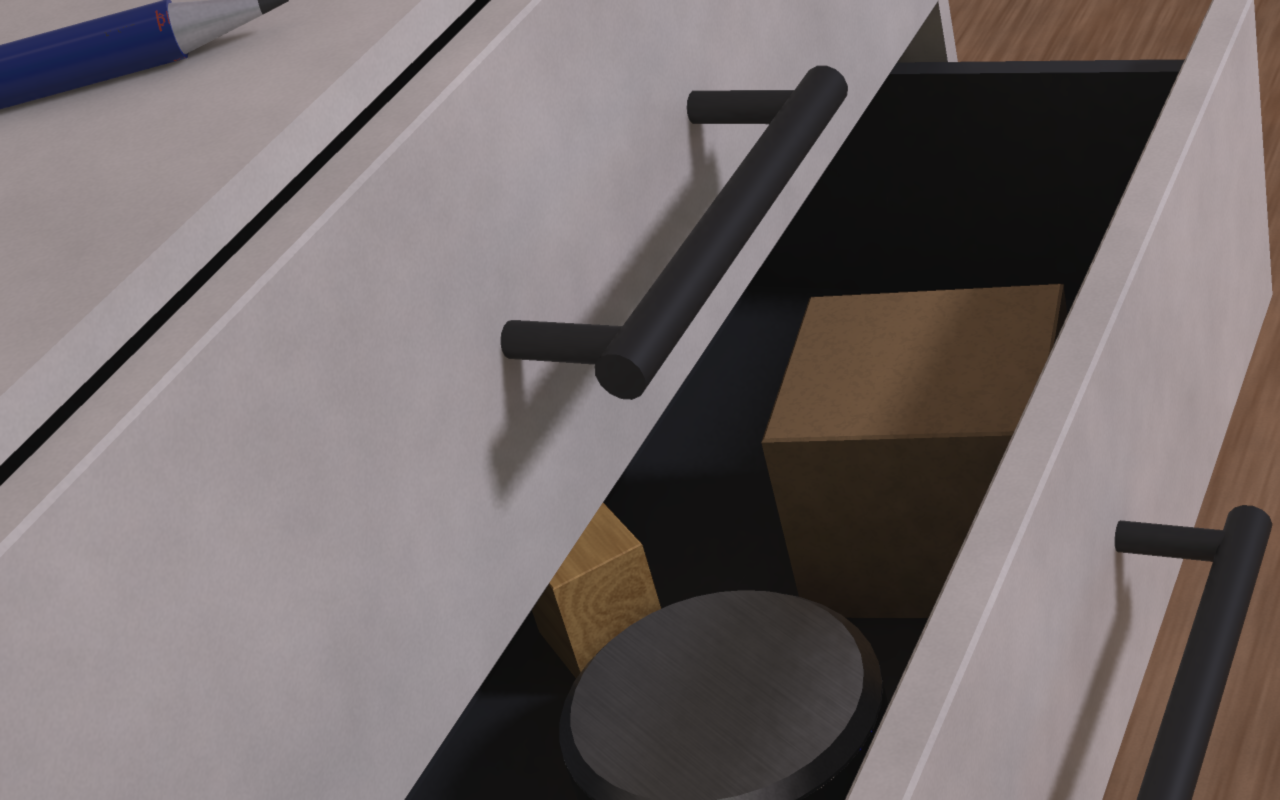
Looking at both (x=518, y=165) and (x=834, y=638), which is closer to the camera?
(x=518, y=165)

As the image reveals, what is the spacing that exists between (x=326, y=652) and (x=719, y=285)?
0.561 feet

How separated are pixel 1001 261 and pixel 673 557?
6.42 inches

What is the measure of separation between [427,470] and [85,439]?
0.293ft

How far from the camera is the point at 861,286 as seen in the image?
718 millimetres

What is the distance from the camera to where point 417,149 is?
1.225ft

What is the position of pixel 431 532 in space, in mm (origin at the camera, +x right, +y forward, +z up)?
(-40, 386, -26)

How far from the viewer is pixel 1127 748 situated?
0.69 metres

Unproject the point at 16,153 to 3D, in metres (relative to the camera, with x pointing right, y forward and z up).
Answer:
(-0.117, 0.376, 0.046)

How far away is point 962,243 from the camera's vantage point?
0.69 meters

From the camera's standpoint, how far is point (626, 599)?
56.9cm

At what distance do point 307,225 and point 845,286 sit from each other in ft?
1.30

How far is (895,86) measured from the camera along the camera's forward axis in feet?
2.17

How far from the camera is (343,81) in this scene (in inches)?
14.63

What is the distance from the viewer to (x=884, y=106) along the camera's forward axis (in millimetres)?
668

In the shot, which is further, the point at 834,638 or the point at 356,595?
the point at 834,638

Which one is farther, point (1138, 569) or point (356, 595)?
point (1138, 569)
